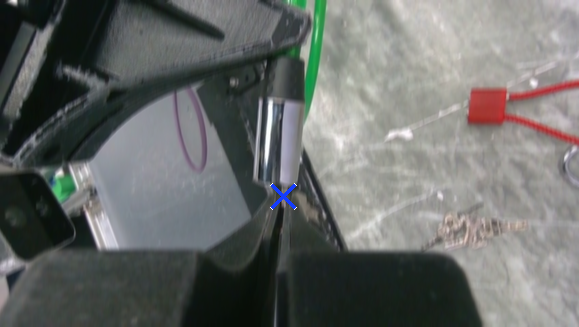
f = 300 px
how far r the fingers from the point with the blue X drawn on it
14 mm.
